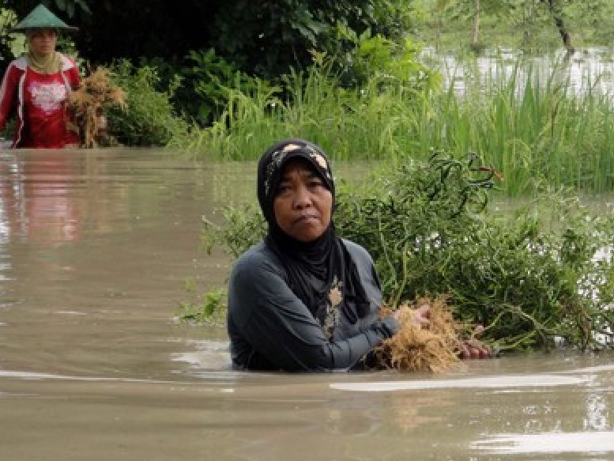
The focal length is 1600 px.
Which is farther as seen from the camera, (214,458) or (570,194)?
(570,194)

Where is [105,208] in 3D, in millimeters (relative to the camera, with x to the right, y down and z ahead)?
(-1215, -133, 9681)

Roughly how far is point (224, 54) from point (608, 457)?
10905 mm

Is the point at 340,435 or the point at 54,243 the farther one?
the point at 54,243

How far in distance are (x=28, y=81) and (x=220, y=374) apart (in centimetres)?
798

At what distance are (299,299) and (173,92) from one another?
8.76 m

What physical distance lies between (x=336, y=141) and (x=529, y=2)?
11.6 m

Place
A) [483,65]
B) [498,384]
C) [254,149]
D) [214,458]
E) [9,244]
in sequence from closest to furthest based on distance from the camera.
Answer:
[214,458] < [498,384] < [9,244] < [254,149] < [483,65]

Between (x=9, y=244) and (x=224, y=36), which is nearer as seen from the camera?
(x=9, y=244)

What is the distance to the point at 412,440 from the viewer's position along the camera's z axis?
165 inches

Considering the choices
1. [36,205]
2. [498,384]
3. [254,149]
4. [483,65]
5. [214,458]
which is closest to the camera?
[214,458]

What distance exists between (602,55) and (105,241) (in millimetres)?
7569

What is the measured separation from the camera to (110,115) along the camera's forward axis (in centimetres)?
1324

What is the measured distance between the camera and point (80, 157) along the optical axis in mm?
12546

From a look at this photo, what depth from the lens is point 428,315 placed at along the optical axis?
565 cm

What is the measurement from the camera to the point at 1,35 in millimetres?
15718

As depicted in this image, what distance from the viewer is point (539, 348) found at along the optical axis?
592 centimetres

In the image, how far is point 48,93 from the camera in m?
12.9

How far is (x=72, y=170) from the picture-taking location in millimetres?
11708

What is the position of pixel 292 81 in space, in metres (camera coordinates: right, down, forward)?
(-0.13, -1.35, 14.51)

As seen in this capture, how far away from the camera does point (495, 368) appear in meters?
5.49

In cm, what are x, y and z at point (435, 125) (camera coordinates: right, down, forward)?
(88, -72, 1097)

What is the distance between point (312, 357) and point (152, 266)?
2637mm
